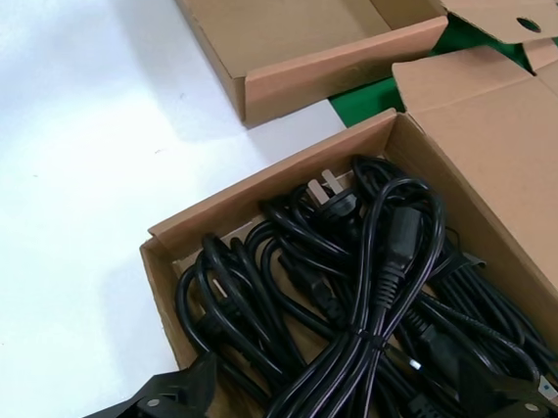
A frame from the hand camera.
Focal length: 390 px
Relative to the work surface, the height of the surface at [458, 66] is 0.03 meters.
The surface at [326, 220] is 0.04 meters above the work surface.
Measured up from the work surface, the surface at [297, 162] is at 0.05 meters.
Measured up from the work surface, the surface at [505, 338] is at 0.04 meters.
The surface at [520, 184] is 0.04 meters above the work surface.
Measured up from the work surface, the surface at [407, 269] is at 0.07 meters.
